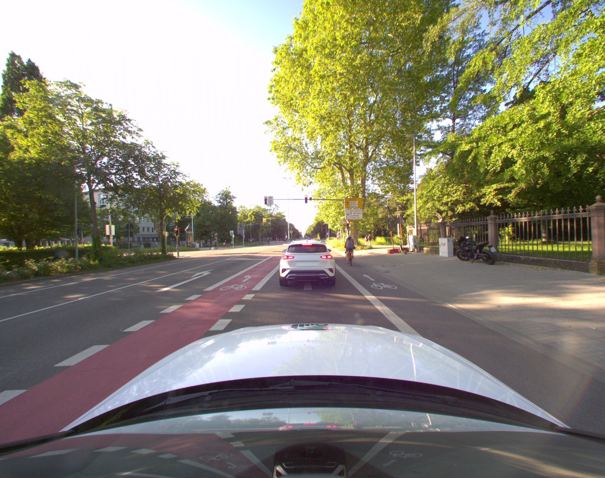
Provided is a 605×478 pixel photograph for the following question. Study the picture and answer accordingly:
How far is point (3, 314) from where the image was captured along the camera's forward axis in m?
5.00

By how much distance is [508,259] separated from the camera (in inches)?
369

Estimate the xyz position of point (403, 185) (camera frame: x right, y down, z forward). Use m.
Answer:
(10.31, -5.47, 24.21)

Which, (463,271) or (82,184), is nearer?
(463,271)

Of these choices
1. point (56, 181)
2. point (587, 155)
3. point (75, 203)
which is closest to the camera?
point (587, 155)

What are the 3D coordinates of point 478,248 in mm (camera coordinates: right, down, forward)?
(7200, 465, 9483)

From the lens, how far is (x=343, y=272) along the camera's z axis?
32.6 feet

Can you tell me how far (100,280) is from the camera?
9728 millimetres

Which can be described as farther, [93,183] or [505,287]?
[93,183]

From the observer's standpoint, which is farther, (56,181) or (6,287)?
(56,181)

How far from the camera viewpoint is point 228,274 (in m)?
9.90

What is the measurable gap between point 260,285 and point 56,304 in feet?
16.9

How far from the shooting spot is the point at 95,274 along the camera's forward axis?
12302 millimetres

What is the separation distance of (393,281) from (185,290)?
6.91 m

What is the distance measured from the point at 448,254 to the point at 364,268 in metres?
5.14

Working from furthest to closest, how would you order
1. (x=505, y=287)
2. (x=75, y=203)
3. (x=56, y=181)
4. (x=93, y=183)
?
(x=75, y=203) > (x=56, y=181) > (x=93, y=183) > (x=505, y=287)

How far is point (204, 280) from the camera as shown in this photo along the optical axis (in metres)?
8.59

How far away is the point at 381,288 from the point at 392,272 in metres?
3.09

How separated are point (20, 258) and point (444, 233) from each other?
27454mm

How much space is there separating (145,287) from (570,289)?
1171cm

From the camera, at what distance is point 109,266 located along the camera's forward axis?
48.5ft

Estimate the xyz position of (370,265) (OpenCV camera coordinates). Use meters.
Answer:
(3.48, 1.49, 12.36)

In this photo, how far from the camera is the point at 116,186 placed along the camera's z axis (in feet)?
47.0
